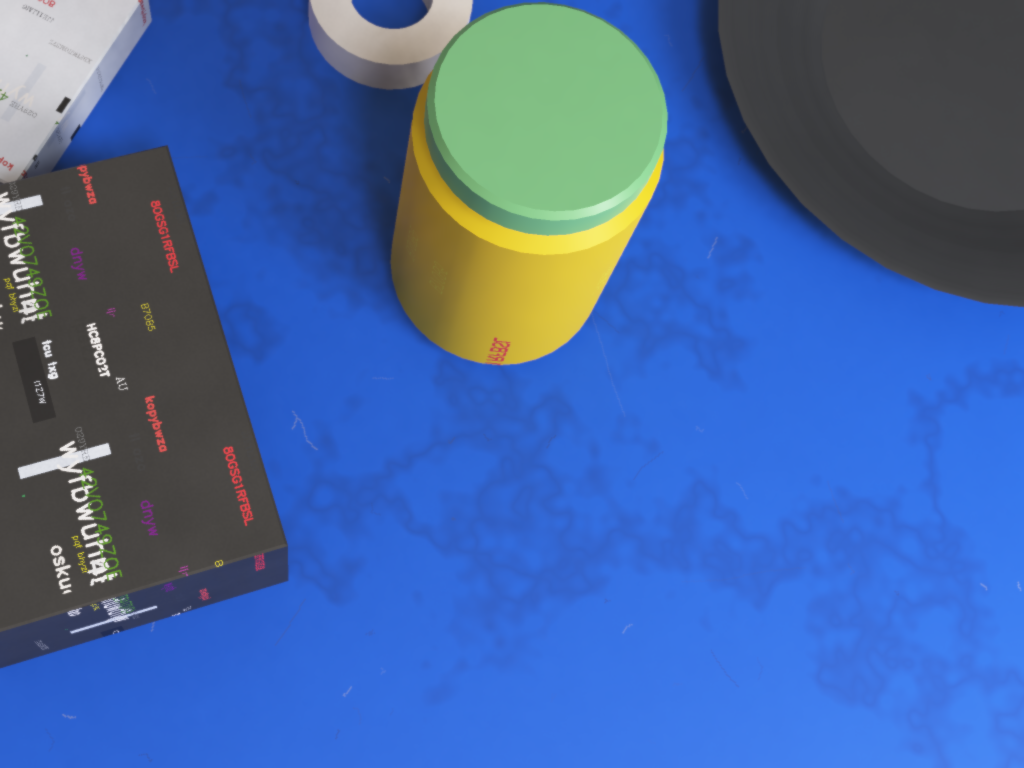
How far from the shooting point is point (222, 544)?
0.47 metres

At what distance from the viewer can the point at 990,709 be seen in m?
0.55

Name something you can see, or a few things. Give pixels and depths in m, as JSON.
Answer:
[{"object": "jar", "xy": [524, 179], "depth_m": 0.442}]

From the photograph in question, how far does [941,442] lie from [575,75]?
0.22 m

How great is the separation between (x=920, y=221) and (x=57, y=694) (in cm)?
35.9

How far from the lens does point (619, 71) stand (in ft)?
1.50

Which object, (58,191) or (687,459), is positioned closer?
(58,191)

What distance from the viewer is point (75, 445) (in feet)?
1.54

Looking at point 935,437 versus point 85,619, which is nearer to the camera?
point 85,619

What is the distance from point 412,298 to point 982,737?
25.4 cm

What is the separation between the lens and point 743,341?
57.7cm

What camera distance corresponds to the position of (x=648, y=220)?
0.59m

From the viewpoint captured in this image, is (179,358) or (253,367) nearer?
(179,358)

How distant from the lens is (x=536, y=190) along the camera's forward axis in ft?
1.45

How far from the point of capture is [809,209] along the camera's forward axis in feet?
1.88

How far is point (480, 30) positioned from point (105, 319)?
0.488 feet

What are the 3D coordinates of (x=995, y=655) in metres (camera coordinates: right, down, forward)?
(0.174, 0.098, 0.553)

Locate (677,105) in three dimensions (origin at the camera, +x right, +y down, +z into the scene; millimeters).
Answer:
(65, -110, 605)
